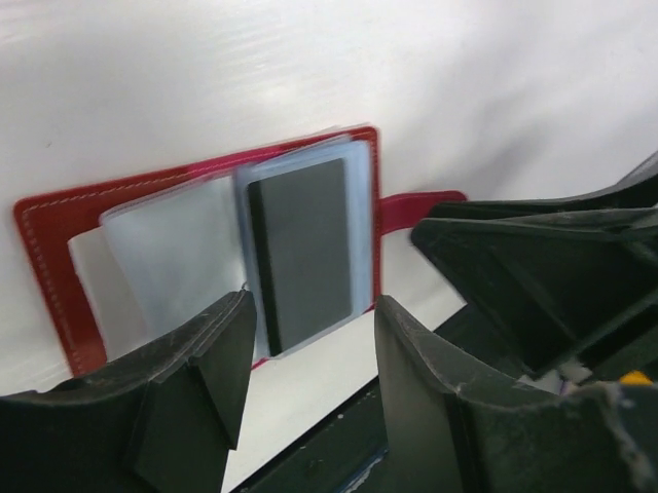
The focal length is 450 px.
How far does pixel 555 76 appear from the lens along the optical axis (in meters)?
0.329

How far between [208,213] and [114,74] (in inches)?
2.27

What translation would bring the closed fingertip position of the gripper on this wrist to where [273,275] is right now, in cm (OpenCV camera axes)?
(-1.9, -0.5, 5.0)

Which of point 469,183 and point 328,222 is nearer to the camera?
point 328,222

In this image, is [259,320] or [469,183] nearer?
[259,320]

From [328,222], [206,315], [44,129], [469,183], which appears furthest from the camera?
[469,183]

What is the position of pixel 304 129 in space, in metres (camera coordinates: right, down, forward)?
(-0.011, -0.052, 0.201)

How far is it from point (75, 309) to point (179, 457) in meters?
0.105

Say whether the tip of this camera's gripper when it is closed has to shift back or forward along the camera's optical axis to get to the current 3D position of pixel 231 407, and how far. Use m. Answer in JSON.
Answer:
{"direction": "back", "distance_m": 0.034}

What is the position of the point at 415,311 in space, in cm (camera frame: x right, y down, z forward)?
(5.9, 4.4, 30.1)

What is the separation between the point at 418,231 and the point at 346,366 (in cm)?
10.8

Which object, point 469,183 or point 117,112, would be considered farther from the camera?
point 469,183

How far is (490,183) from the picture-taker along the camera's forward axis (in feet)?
1.030

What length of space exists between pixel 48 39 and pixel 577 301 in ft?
0.679

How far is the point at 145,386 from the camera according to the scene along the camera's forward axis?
70mm

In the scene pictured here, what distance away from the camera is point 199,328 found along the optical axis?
10.5cm

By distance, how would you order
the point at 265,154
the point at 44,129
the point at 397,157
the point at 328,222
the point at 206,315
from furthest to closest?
the point at 397,157, the point at 328,222, the point at 265,154, the point at 44,129, the point at 206,315

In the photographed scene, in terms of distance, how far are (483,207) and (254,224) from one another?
12.4 cm

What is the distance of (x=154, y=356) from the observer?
0.088m

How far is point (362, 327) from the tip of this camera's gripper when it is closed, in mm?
124

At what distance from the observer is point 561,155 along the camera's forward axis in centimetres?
37.3

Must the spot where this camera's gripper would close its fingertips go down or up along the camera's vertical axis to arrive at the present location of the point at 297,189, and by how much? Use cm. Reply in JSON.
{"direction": "up", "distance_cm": 4.3}

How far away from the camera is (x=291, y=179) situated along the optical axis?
19.4 centimetres

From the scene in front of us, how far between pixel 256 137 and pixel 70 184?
0.073 meters

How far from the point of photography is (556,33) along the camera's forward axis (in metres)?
0.314

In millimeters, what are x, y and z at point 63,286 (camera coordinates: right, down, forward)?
(-92, 14, 153)

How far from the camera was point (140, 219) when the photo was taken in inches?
6.36
